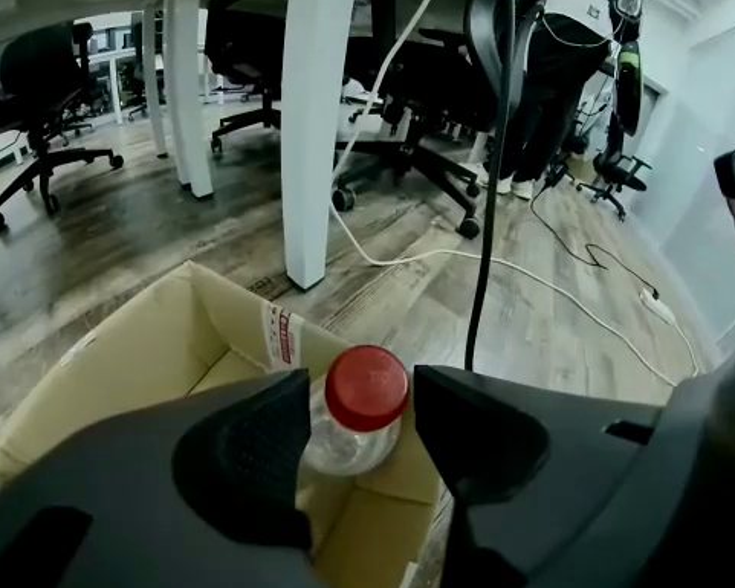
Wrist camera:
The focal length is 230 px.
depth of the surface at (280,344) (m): 0.22
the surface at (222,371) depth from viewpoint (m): 0.28
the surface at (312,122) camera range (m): 0.21
